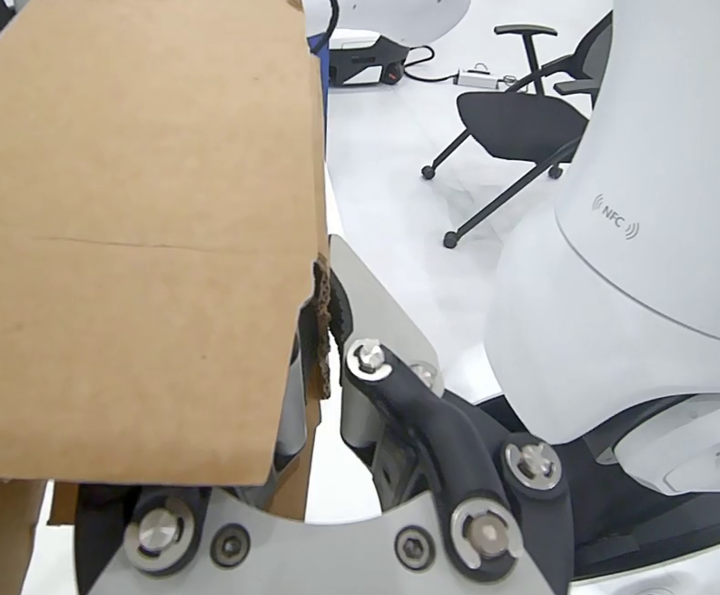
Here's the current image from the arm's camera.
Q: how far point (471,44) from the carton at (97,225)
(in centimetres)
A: That's roughly 371.3 cm.
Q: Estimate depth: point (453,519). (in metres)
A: About 0.066 m from the camera.
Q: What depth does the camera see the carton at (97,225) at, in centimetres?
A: 6.9 cm from the camera.
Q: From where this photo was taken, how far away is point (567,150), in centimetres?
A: That's 135.0 cm.
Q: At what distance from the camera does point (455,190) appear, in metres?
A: It's roughly 1.859 m from the lens.
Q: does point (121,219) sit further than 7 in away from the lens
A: No.
